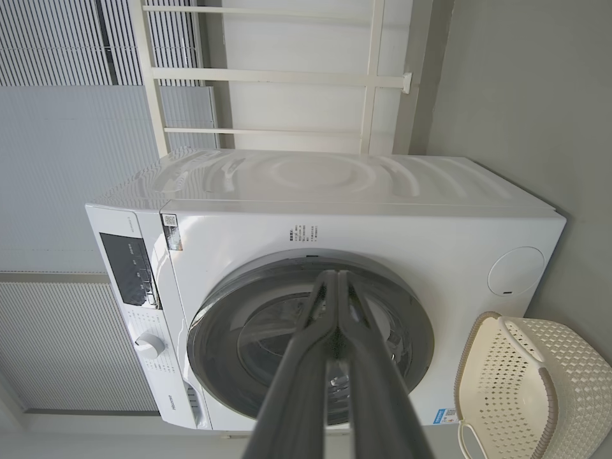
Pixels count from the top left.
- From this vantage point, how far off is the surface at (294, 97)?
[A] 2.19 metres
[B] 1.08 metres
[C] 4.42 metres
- [B]
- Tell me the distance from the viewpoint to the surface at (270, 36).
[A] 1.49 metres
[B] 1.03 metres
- [B]
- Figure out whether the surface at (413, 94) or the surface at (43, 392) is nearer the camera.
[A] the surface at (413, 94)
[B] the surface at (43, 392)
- [A]
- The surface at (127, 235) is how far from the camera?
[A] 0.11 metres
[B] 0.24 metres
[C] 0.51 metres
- [C]
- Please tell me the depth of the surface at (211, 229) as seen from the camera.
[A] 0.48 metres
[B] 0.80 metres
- [A]
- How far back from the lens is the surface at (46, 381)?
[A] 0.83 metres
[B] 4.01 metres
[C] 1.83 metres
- [C]
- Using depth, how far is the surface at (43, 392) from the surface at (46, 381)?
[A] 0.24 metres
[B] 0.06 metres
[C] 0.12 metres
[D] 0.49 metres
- [C]
